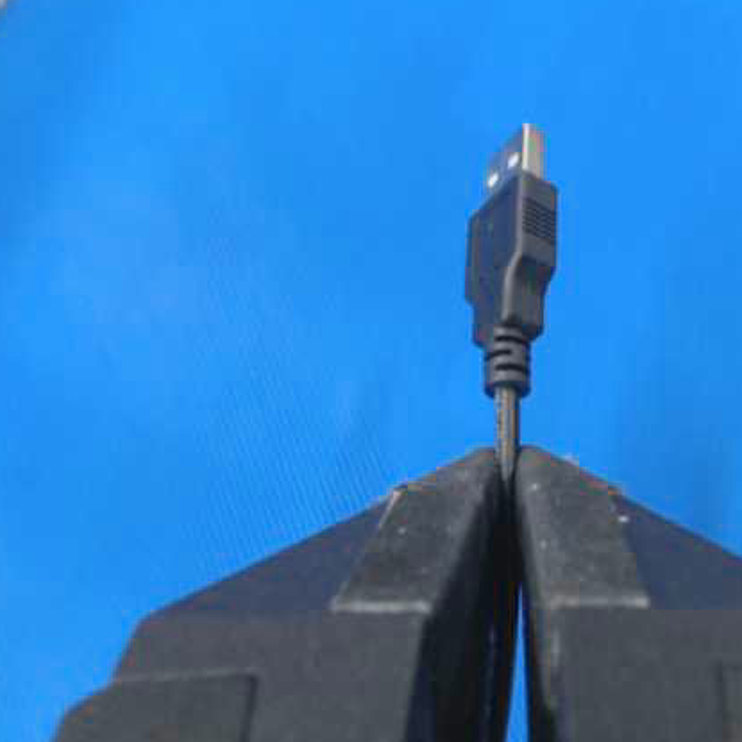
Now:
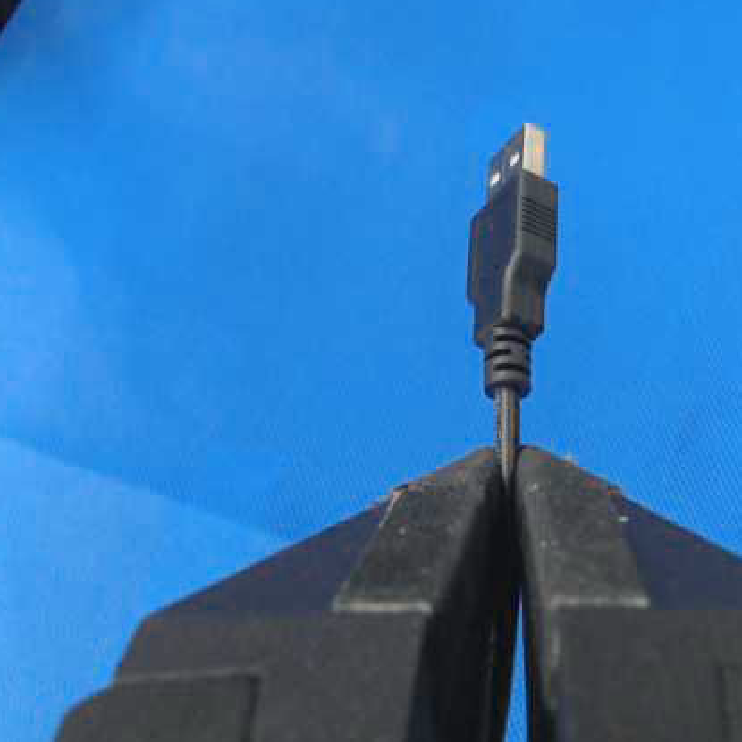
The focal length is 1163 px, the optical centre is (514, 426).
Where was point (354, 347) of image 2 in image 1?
hidden
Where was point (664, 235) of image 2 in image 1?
[715, 517]
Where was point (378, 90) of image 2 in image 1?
[333, 317]
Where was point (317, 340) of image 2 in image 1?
hidden
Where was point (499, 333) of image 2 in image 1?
moved
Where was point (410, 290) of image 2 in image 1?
hidden
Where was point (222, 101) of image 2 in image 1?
[128, 335]
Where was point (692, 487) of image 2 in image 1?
out of view
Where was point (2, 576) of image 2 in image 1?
out of view
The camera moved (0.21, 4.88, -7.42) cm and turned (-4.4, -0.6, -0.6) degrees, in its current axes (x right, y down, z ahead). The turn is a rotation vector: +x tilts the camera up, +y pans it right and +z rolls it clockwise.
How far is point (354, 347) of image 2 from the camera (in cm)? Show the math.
Match in image 1: hidden, so can't triangulate
Estimated depth: about 27.6 cm
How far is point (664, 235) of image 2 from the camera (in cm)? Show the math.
Match in image 1: (715, 517)
Lens distortion: small
Without the rotation = (715, 517) rotated by (4.4, 0.6, 0.6) degrees = (726, 430)
Shift in y = 430 - 235 = 195 px
Pixels from centre = 430 - 426 = 4 px
Depth = (focal length * move down - pixels from centre * move ahead) / shift = (1163 * 4.88 - 4 * (-7.42)) / 195 = (5675.44 - (-29.68)) / 195 = 5705.12 / 195 = 29.3 cm
